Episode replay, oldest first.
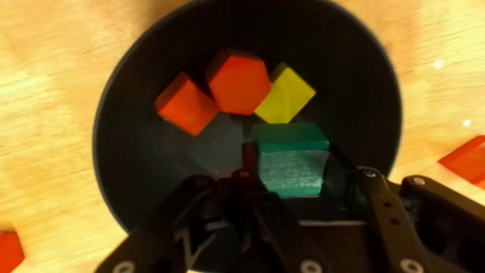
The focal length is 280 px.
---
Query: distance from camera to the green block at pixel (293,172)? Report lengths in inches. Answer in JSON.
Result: {"result_in": 6.3}
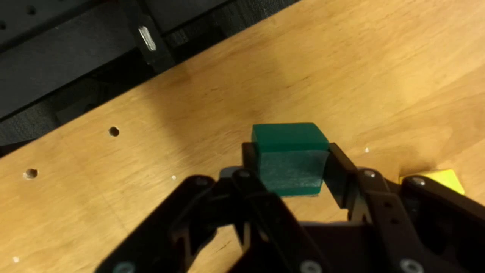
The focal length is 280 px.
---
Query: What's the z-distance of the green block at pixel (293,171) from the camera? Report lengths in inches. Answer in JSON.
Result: {"result_in": 6.2}
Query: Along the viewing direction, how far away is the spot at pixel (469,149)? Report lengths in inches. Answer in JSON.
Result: {"result_in": 12.0}
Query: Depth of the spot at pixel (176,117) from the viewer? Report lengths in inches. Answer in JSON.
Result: {"result_in": 10.1}
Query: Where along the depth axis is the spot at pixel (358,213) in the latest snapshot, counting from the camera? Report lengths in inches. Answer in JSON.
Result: {"result_in": 4.4}
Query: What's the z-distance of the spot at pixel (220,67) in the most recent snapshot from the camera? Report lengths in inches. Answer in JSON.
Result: {"result_in": 10.1}
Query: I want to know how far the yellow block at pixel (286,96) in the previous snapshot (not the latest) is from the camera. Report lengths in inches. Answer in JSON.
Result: {"result_in": 7.2}
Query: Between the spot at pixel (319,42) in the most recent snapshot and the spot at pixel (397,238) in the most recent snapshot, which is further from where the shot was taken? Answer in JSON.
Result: {"result": "spot at pixel (319,42) in the most recent snapshot"}
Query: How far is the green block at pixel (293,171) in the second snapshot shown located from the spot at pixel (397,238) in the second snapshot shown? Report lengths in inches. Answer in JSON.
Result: {"result_in": 3.2}
